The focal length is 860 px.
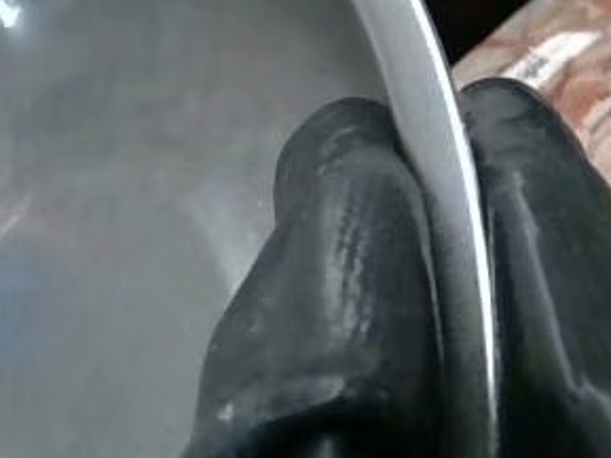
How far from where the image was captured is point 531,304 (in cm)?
6.0

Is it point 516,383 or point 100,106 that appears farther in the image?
point 100,106

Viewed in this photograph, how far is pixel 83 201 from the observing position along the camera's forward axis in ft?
0.53

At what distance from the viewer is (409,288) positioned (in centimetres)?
6.0

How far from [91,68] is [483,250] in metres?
0.11

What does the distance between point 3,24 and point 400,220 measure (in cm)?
13.4

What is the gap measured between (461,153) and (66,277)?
108 mm

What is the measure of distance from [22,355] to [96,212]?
3.4 cm

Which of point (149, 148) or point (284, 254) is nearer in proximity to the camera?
point (284, 254)

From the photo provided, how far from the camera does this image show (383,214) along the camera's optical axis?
0.06 metres

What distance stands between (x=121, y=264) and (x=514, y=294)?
9.7cm

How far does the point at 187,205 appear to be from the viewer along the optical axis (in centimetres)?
13.7

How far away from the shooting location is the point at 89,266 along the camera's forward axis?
6.08 inches

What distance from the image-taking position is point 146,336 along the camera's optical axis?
0.452 feet

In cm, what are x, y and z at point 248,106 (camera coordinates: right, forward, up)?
(-0.8, 12.8, 1.8)

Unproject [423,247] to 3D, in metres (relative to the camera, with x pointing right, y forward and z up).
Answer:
(0.009, 0.065, -0.001)

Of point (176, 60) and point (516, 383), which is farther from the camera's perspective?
point (176, 60)

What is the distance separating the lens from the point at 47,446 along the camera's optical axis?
15.3 cm

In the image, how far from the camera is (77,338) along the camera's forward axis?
0.500ft

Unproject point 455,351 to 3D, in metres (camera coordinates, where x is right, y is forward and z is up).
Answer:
(0.011, 0.063, -0.009)
